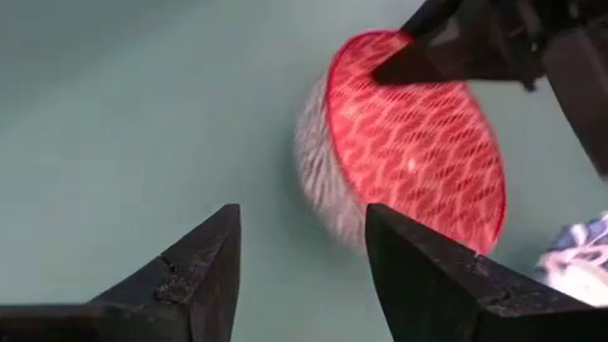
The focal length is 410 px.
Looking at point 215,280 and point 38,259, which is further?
point 38,259

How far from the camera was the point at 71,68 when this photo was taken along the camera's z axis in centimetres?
21.3

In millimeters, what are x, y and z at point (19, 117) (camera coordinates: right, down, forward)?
(-144, -27, 194)

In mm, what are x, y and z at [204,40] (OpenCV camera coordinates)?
(-65, -85, 257)

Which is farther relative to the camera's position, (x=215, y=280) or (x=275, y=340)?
(x=275, y=340)

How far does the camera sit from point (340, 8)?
320 millimetres

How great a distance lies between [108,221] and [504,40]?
21.4 cm

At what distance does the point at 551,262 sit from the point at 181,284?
1.089 feet

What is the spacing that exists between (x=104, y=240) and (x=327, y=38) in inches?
8.13

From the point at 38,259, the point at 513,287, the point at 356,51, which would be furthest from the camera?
the point at 356,51

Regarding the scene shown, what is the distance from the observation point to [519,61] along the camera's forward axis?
0.204 m

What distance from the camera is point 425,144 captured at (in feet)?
0.865

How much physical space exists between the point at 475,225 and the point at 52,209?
223 millimetres

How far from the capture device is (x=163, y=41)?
0.800ft

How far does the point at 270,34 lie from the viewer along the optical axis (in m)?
0.282

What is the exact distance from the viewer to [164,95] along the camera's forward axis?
0.234 metres

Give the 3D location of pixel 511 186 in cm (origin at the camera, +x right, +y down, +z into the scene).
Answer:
(16.5, 1.2, 34.5)

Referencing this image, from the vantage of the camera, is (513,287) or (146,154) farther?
(146,154)

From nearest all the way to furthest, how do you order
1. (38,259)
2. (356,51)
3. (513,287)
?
(513,287) < (38,259) < (356,51)

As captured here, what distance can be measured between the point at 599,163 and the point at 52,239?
243mm

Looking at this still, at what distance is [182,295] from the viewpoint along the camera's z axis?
2.38 inches

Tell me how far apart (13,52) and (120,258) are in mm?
124

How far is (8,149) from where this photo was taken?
18.7 cm
